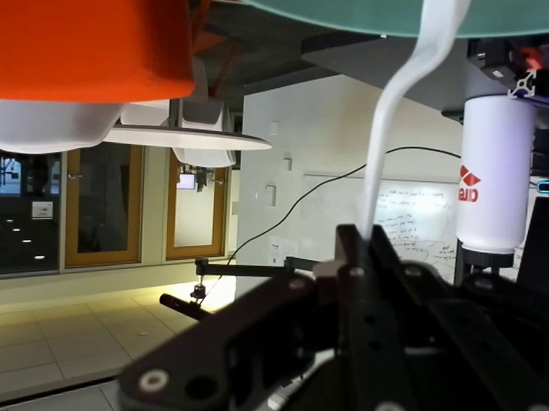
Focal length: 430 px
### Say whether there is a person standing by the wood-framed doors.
No, nobody can be seen standing by the doors.

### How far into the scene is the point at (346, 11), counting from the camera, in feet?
0.5

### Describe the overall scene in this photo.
The view is turned sideways and shows an indoor room with wood-framed doors, a pale wall and a whiteboard. Dark mechanical gripper parts fill the bottom of the frame, with a blurry white strip rising from them. A bright orange object and a teal surface are at the top, and a white cylinder is on the right.

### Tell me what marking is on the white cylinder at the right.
A red logo with lettering

